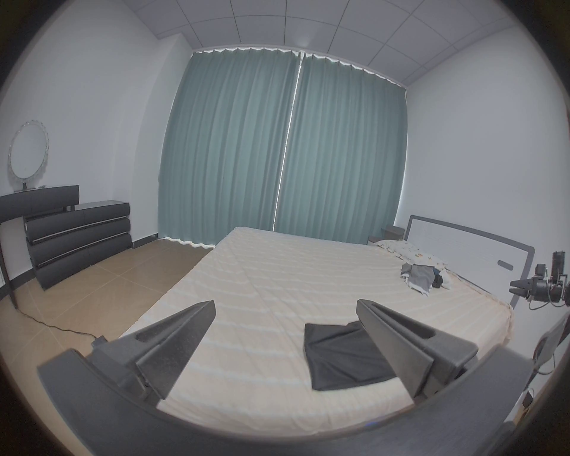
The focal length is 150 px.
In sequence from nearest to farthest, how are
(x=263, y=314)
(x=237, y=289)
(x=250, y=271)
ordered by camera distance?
(x=263, y=314) → (x=237, y=289) → (x=250, y=271)

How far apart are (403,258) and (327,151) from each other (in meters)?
1.429

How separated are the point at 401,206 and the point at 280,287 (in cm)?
208.4

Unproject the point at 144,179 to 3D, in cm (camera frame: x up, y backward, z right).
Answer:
(58.9, -143.6, -170.3)

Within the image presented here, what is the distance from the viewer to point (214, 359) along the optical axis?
26.4 cm

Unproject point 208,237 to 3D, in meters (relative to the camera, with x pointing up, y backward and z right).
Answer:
(-0.123, -1.908, -0.994)

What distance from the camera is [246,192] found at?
5.865 feet

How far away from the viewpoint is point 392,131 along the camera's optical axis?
163.7 cm

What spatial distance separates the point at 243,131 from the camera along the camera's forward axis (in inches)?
64.03

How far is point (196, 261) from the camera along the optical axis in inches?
60.08

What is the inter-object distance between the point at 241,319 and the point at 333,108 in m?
2.251

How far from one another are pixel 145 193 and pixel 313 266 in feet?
6.884

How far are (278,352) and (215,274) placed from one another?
0.415 m

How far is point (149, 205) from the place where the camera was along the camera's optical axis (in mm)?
1612

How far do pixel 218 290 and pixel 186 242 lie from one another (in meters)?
1.768

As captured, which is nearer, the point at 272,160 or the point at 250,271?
the point at 250,271

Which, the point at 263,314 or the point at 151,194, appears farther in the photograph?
the point at 151,194

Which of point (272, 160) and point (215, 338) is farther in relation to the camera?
point (272, 160)

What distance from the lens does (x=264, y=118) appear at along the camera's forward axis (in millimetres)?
1600

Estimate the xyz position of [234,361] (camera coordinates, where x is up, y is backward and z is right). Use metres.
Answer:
(-0.304, -0.275, -0.114)

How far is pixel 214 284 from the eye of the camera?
546 millimetres

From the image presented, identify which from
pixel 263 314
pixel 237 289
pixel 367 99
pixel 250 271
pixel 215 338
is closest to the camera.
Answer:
pixel 215 338

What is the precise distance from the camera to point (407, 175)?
5.536 ft
